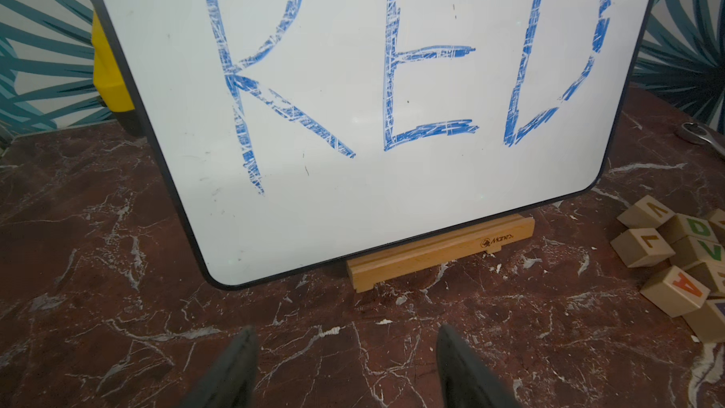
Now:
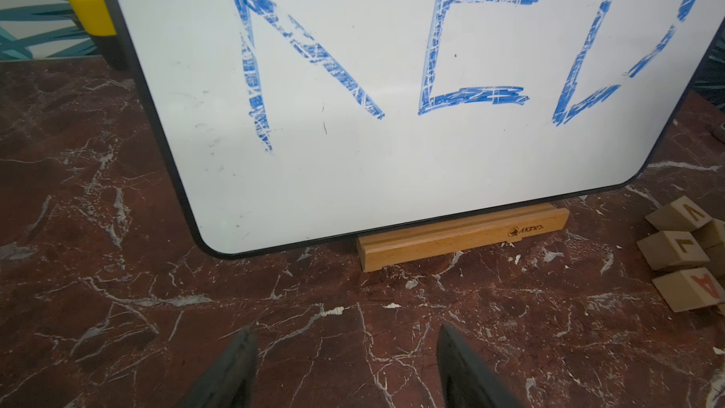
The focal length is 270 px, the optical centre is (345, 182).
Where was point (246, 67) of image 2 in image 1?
[238, 130]
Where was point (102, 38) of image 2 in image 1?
[122, 113]
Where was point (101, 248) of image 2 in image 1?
[121, 292]
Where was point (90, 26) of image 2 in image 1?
[112, 105]
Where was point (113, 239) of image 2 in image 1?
[131, 283]
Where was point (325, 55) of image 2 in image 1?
[301, 114]
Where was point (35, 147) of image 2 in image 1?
[62, 207]
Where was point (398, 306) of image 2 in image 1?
[389, 321]
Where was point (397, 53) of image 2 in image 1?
[359, 105]
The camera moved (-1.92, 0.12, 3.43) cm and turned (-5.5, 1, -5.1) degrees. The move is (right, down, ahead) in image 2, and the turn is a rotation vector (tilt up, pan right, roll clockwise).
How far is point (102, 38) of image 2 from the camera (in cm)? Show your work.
Same point in image 1: (122, 113)
Lens distortion: small, but non-square pixels can throw off triangulation
Depth by eye ≈ 21.2 cm
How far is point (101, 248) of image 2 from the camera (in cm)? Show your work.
Same point in image 1: (121, 292)
Lens distortion: small, but non-square pixels can throw off triangulation
Depth by eye ≈ 25.4 cm
